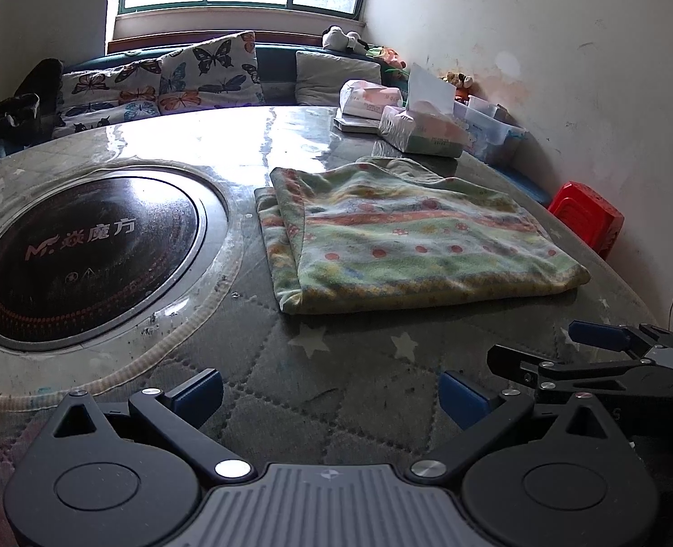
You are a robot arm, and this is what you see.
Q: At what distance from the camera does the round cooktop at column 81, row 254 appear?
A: 21.5 cm.
